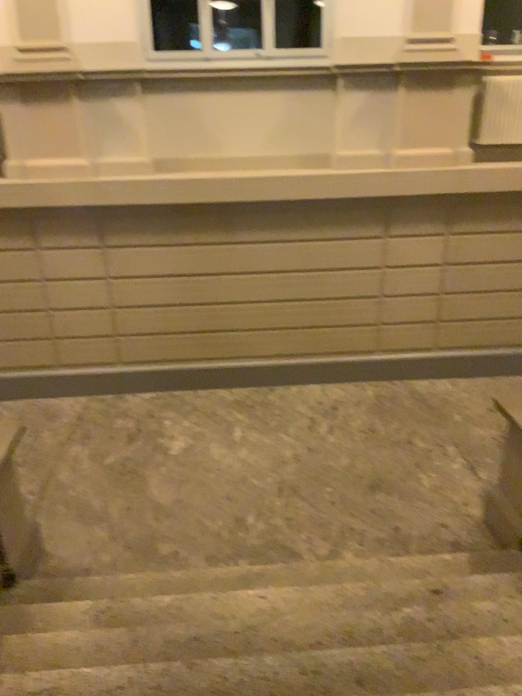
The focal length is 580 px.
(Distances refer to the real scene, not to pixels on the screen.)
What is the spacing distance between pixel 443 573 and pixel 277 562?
1.02 meters

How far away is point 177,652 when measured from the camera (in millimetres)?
2697

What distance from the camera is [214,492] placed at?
457 centimetres

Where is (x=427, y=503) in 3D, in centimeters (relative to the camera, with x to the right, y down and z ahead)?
(127, 124, 438)

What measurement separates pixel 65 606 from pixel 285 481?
201cm

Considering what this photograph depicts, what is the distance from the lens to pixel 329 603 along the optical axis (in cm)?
308

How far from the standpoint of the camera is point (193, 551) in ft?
12.8

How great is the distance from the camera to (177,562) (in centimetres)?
376

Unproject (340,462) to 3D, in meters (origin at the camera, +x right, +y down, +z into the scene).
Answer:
(0.68, 1.04, 4.92)

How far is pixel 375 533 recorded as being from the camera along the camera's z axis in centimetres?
405

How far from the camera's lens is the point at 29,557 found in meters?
3.65

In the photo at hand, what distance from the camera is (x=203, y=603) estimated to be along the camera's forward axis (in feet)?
10.5

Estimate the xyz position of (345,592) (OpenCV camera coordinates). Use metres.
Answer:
(0.48, 1.41, 3.22)

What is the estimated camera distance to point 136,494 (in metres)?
4.56
